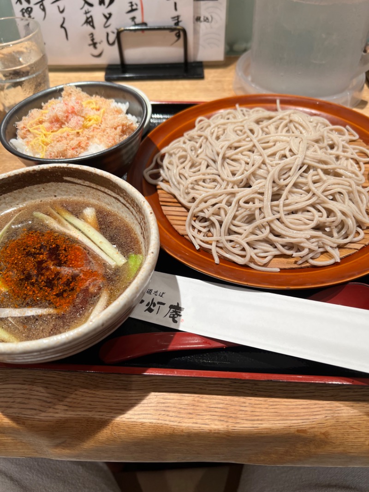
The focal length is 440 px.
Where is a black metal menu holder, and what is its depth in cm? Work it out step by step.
Position in the image: (156, 67)
Opposite edges: (107, 67), (201, 62)
Size in the image = sqrt((201 - 107)**2 + (67 - 62)**2) = 94 px
True size ~ 11.6 cm
Depth = focal length * true size / size in the image = 440 * 11.6 / 94 = 54.3 cm
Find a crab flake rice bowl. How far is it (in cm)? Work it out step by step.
Position in the image: (73, 126)
Opposite edges: (10, 140), (133, 116)
Size in the image = sqrt((133 - 10)**2 + (140 - 116)**2) = 125 px
True size ~ 10.9 cm
Depth = focal length * true size / size in the image = 440 * 10.9 / 125 = 38.4 cm
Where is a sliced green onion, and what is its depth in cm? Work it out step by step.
Position in the image: (74, 234)
Opposite edges: (33, 213), (116, 263)
Size in the image = sqrt((116 - 33)**2 + (263 - 213)**2) = 97 px
True size ~ 6.8 cm
Depth = focal length * true size / size in the image = 440 * 6.8 / 97 = 30.8 cm
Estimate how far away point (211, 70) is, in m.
0.555
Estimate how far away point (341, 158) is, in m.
0.394
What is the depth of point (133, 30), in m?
0.497
